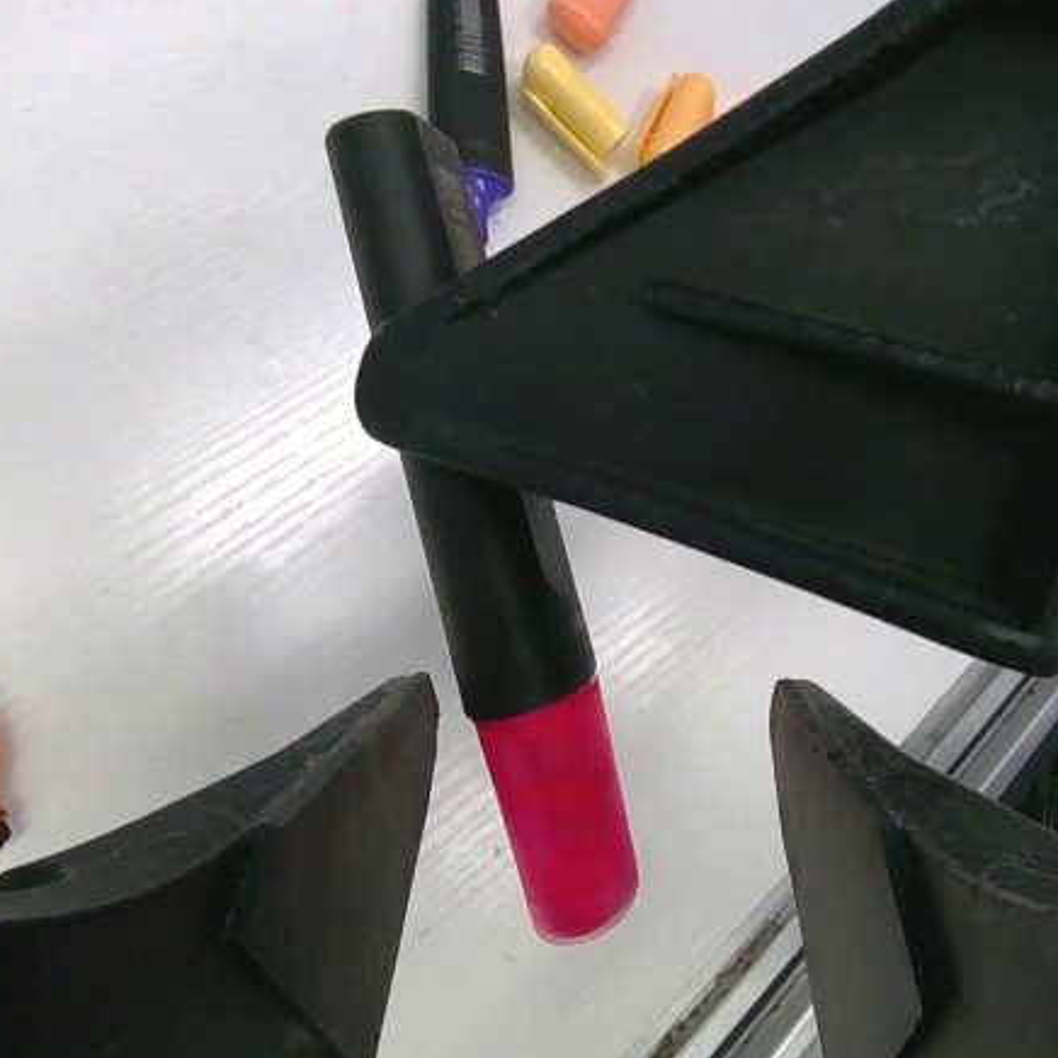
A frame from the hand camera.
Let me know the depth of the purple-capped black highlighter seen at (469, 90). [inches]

Approx. 11.8 inches.

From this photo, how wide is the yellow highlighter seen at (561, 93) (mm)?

Approx. 19 millimetres.

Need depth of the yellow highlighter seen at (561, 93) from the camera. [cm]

Approx. 31.0 centimetres.

